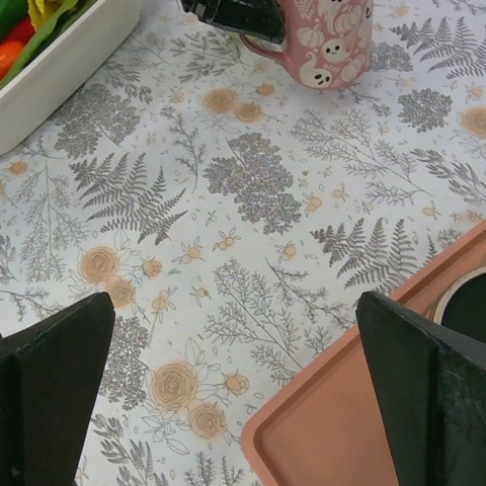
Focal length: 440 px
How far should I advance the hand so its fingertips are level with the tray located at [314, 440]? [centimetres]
2.0 cm
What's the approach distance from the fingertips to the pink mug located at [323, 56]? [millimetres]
326 mm
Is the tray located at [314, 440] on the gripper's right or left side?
Right
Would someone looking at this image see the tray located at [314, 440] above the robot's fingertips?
No
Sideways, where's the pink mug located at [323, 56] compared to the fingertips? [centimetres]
Right 8.3 cm
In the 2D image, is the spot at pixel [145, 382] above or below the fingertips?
Below
